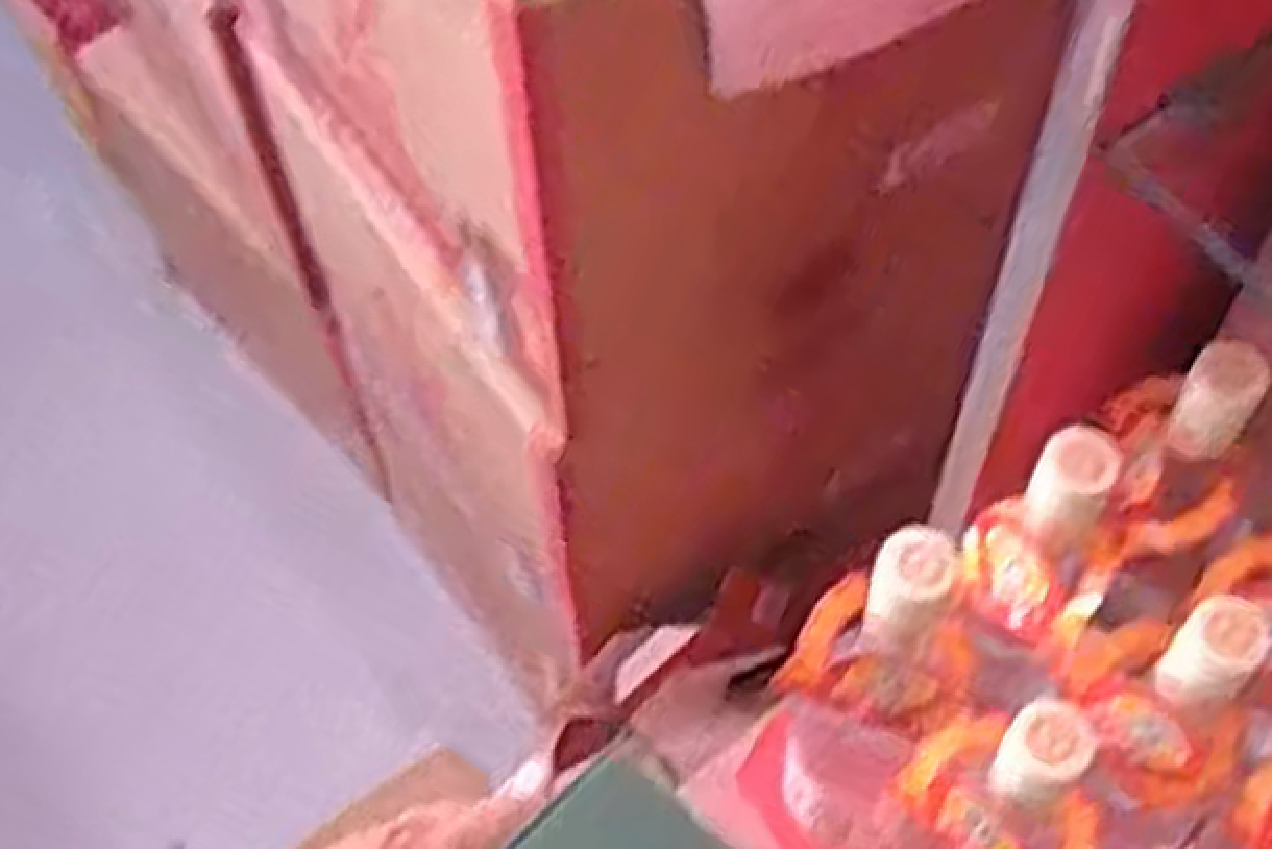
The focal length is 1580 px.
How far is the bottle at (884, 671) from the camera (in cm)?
64.0
